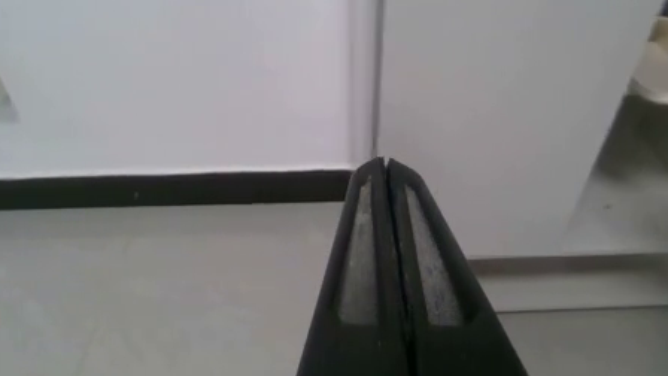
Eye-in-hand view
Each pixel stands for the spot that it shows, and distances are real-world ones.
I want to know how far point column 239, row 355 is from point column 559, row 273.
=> The segment joining point column 239, row 355 and point column 559, row 273 has a length of 46.4 centimeters.
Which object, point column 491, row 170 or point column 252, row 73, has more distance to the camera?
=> Of the two, point column 491, row 170 and point column 252, row 73, the farther is point column 252, row 73.
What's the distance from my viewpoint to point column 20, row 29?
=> The estimated depth of point column 20, row 29 from the camera is 62.2 centimeters.
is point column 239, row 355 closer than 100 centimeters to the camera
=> Yep.
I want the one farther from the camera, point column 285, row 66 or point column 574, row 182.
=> In terms of distance to the camera, between point column 285, row 66 and point column 574, row 182 the larger belongs to point column 285, row 66.
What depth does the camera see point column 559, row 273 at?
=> The distance between the lens and point column 559, row 273 is 69.1 centimeters.
